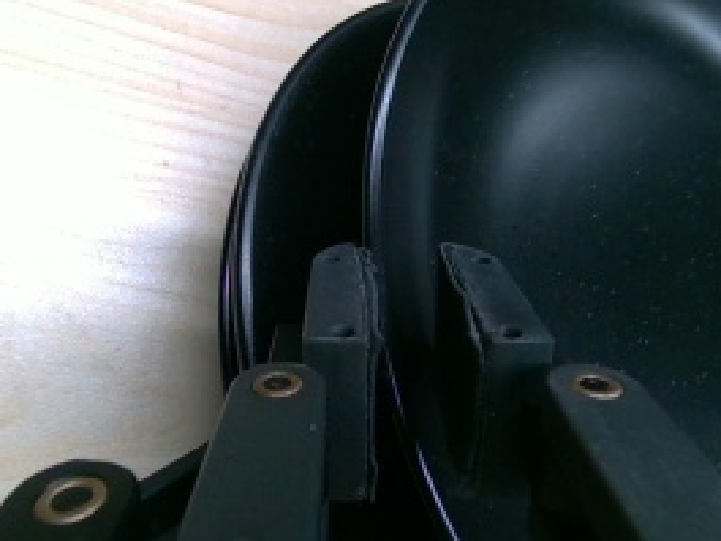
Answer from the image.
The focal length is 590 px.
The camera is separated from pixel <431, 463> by 90 millimetres.
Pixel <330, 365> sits 76 millimetres from the camera.
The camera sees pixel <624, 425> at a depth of 64 millimetres.
